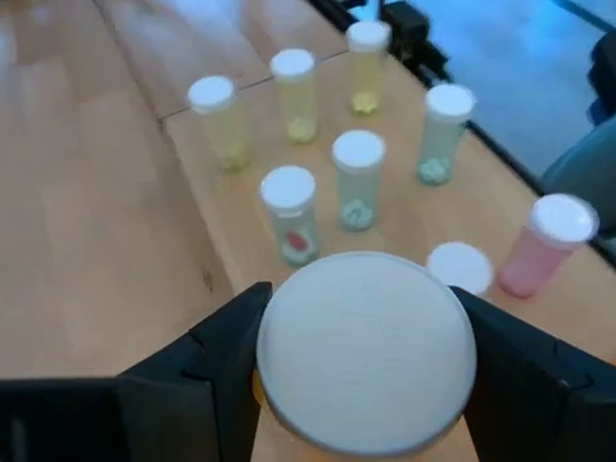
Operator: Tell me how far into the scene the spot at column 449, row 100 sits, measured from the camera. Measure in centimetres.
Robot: 22.6 cm
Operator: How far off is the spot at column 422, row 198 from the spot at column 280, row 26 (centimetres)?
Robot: 32.1 cm
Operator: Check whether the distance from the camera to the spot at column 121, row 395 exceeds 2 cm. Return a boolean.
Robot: True
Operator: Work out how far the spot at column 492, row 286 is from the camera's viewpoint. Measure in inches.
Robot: 9.1 in
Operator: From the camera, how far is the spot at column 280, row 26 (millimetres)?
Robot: 482 mm
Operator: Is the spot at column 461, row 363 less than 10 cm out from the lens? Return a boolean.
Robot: True
